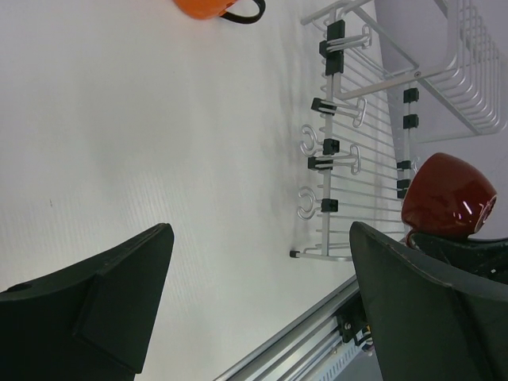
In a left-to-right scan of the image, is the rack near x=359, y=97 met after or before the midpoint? after
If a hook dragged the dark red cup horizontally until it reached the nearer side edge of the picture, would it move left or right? right
